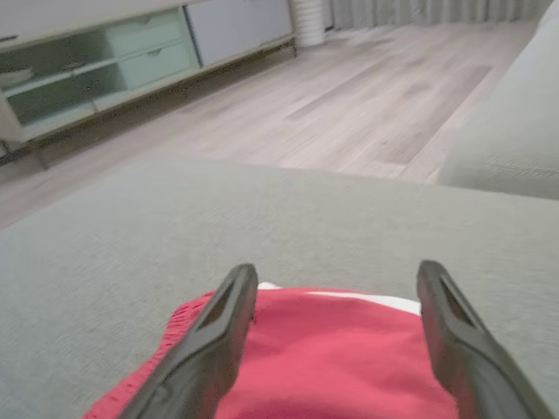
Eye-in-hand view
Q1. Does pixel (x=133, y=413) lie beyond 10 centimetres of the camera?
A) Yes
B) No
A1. B)

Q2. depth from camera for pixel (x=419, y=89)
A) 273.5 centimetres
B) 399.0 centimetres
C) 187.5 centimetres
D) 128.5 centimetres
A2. C)

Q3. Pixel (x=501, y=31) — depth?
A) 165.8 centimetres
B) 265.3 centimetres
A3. B)

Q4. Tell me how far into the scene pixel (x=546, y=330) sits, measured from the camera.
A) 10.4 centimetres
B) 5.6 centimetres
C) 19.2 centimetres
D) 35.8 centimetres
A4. C)

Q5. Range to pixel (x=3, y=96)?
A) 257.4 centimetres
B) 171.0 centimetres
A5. B)

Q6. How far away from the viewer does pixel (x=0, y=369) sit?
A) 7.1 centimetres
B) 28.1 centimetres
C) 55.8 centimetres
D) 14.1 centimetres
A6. B)

